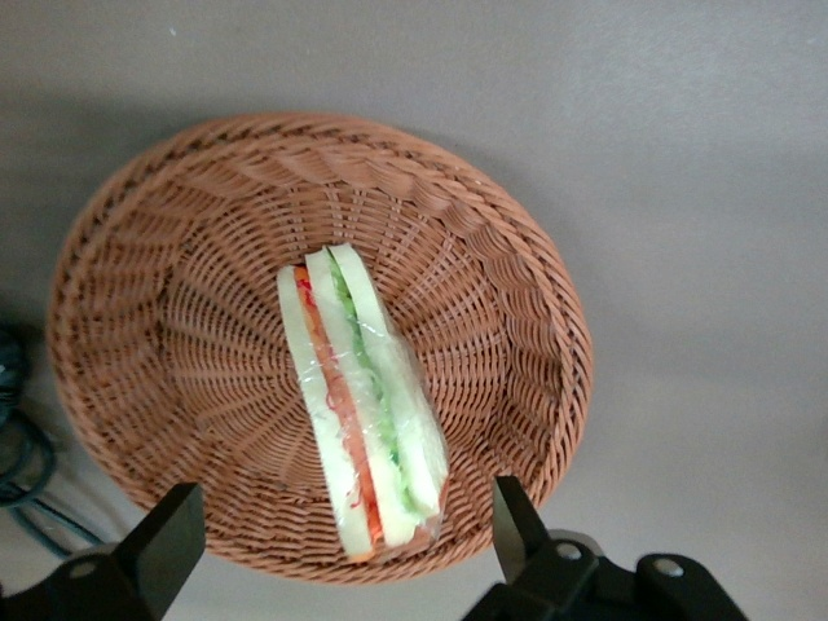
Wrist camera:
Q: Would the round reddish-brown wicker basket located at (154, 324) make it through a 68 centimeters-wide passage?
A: Yes
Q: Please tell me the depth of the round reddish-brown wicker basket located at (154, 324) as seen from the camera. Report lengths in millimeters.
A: About 304 millimeters
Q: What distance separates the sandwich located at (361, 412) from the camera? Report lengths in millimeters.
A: About 229 millimeters
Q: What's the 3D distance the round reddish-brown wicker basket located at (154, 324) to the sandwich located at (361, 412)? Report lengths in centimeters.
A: About 15.9 centimeters
